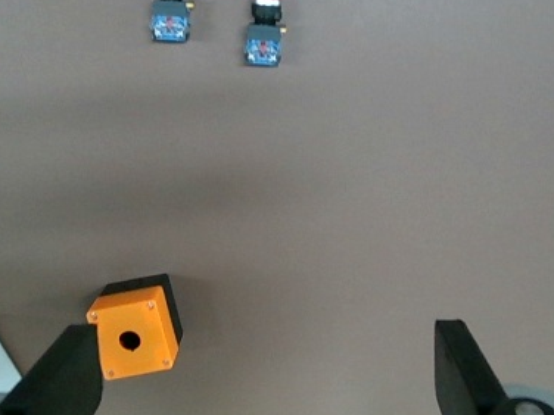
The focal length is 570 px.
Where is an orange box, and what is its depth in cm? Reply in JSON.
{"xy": [133, 314], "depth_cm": 57.6}
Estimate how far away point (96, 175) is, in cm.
61.1
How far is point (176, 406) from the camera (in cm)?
66.5
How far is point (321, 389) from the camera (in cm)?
66.5
